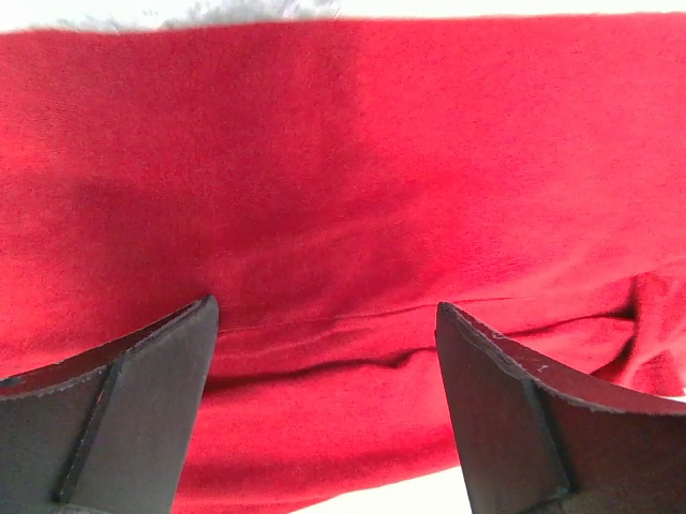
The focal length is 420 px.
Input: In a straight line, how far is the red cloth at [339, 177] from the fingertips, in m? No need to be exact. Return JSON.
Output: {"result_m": 0.05}
